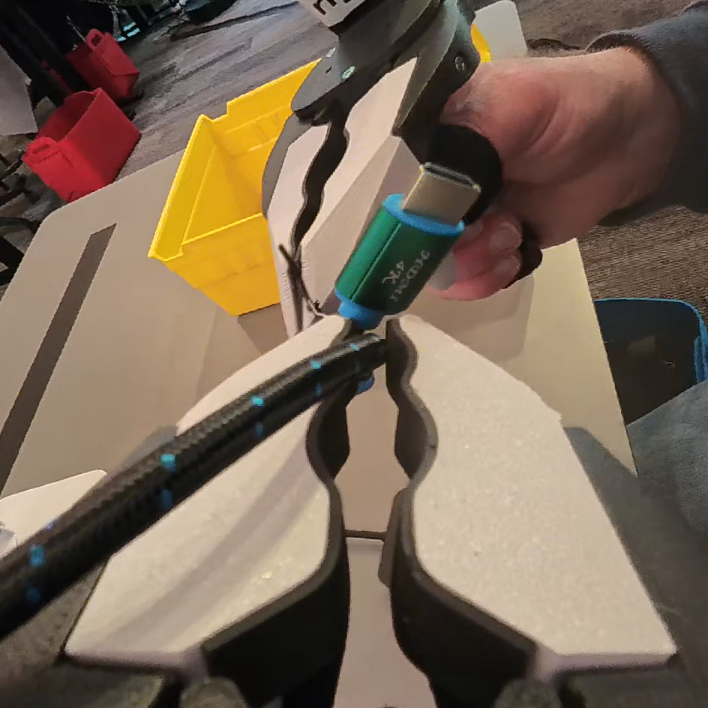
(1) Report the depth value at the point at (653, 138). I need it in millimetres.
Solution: Maybe 256 mm.
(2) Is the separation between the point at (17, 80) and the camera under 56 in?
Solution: No.
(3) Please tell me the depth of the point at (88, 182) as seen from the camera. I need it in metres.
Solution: The point at (88, 182) sits about 2.809 m away.
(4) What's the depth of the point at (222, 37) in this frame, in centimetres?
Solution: 331.5 cm.
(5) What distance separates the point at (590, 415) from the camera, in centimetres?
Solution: Maybe 36.2 cm.
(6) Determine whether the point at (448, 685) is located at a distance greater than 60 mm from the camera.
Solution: Yes.
